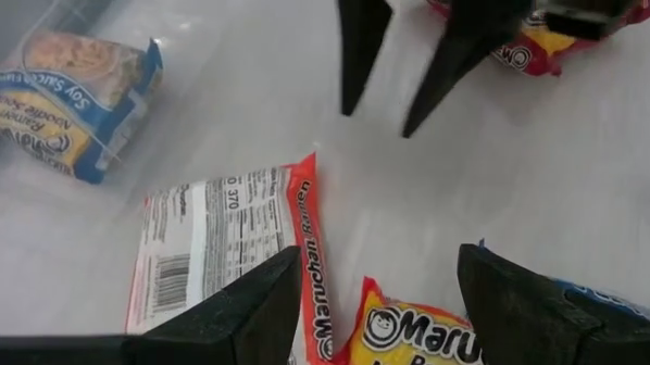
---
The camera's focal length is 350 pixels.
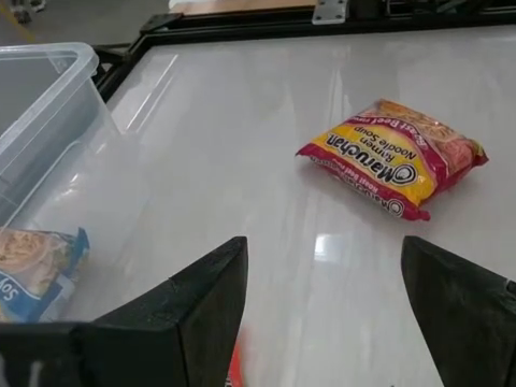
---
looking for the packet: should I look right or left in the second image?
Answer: Right.
